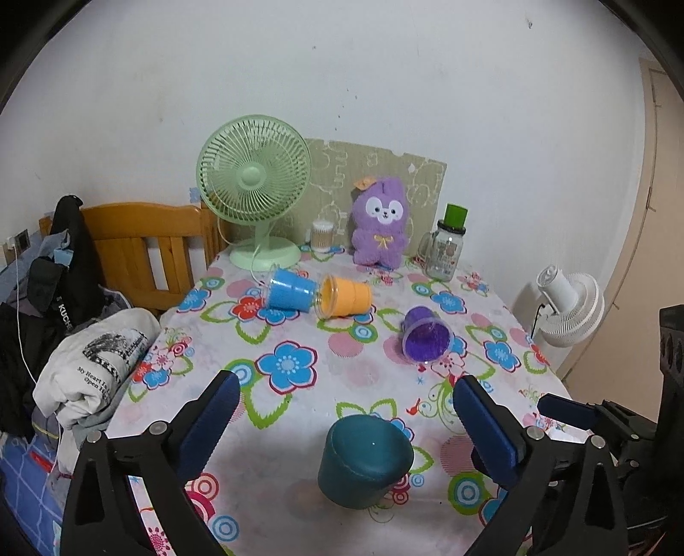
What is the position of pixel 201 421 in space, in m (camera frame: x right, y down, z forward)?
(-0.049, 0.042, 0.073)

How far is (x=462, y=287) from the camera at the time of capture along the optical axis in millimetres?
622

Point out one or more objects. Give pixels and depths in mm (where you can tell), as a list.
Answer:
- upturned dark teal plastic cup (364, 462): 148 mm
- cotton-swab tub (322, 235): 657 mm
- counter (325, 398): 313 mm
- green fan (257, 188): 423 mm
- flower-patterned bench (299, 385): 324 mm
- glass jar (447, 244)

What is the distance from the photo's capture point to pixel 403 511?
195mm

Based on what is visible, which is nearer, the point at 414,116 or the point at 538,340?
the point at 414,116

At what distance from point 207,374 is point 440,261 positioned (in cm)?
54.8

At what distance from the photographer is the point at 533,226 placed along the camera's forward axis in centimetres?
70.9

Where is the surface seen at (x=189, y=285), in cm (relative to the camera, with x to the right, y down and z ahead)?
(-48.4, -4.0, 72.1)

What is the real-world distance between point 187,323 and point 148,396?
15.4cm

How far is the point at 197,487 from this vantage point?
182 millimetres

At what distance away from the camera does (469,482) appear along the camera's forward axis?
221 millimetres

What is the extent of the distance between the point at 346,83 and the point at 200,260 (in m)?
0.641

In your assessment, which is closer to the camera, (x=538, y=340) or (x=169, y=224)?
(x=169, y=224)

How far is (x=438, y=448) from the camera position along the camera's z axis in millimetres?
262

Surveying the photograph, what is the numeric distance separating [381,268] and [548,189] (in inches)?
26.39

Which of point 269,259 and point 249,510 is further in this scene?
point 269,259

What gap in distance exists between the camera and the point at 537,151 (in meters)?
0.569

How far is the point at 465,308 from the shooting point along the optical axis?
538 mm
